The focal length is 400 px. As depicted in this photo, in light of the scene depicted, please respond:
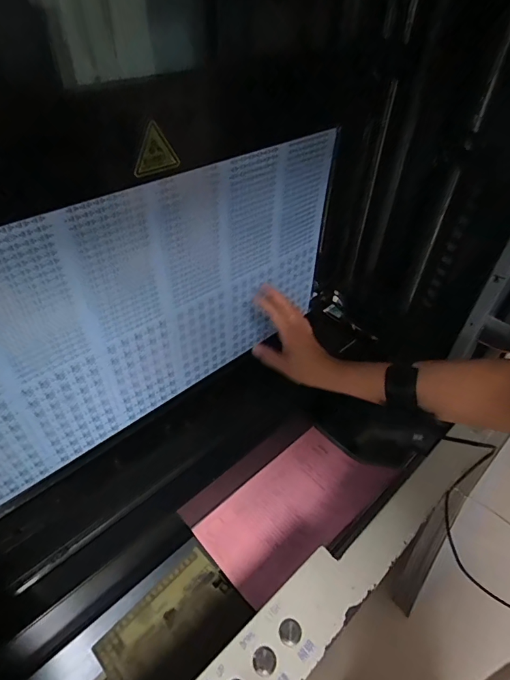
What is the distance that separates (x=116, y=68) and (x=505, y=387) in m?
0.891

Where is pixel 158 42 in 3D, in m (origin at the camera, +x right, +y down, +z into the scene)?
(-0.173, -0.534, 0.726)

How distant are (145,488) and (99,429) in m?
0.157

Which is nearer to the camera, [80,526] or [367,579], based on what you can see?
[367,579]

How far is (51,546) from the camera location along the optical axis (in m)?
0.579

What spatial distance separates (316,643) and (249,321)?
17.23 inches

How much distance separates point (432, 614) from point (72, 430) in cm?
122.9

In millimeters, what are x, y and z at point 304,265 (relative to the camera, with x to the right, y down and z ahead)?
(87, -129, 701)

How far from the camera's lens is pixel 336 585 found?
0.483m

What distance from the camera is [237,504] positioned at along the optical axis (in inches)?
27.01

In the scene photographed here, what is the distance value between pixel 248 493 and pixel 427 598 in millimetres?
884

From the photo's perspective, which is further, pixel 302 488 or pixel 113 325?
pixel 302 488

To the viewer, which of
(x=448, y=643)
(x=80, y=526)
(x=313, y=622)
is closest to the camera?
(x=313, y=622)

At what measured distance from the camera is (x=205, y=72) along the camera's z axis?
761 mm

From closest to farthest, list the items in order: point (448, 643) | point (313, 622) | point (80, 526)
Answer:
point (313, 622) → point (80, 526) → point (448, 643)

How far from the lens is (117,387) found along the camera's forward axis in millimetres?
542

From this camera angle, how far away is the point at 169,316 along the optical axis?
538 millimetres

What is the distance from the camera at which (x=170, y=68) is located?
0.767m

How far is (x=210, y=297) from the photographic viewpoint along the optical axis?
57.9cm

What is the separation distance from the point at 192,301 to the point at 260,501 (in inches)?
14.64

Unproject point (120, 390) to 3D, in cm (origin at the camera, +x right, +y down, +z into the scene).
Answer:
(-18.3, 6.9, 55.1)

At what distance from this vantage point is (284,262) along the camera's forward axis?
65.9cm

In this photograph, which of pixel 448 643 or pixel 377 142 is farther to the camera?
pixel 448 643
